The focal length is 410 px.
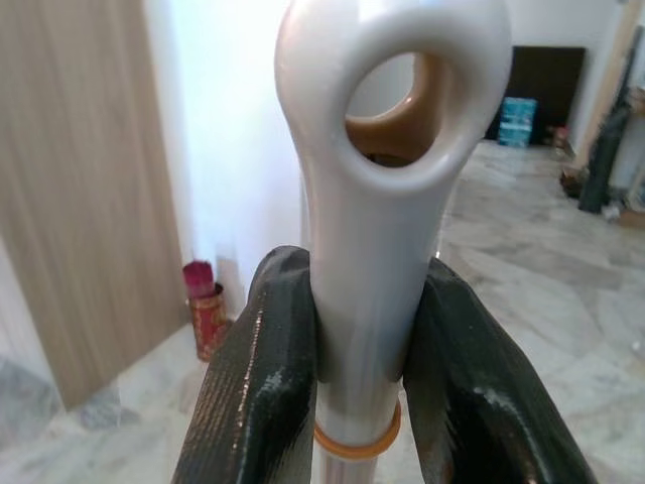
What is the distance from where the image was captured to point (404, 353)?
8.0 centimetres

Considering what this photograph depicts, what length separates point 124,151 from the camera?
102.0 centimetres

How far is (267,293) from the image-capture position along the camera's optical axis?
0.070m

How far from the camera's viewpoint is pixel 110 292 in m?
1.061

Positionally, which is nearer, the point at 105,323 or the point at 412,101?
the point at 412,101

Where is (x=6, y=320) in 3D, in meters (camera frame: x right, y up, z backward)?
(-0.758, -0.191, -0.967)

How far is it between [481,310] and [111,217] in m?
1.110

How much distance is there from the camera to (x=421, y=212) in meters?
0.061

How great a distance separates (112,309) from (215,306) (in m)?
0.264

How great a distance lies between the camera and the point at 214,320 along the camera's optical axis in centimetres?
114.0

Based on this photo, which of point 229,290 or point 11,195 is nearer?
point 11,195

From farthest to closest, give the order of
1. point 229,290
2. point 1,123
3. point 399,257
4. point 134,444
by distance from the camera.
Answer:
point 229,290 → point 134,444 → point 1,123 → point 399,257

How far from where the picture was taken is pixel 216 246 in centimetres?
117.9

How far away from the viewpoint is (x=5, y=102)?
2.639 ft

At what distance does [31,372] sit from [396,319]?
1.247 m

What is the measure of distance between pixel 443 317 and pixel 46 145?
103.3cm

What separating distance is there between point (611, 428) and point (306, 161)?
1.302 m

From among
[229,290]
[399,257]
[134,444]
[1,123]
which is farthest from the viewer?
[229,290]

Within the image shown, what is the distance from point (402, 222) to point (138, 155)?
1137mm

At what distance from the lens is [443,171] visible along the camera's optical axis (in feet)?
0.197

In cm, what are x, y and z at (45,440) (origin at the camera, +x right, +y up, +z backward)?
(-64.7, -46.4, -94.3)

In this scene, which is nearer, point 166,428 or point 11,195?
point 11,195

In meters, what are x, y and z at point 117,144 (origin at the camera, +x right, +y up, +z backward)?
(-0.511, 0.234, -1.000)
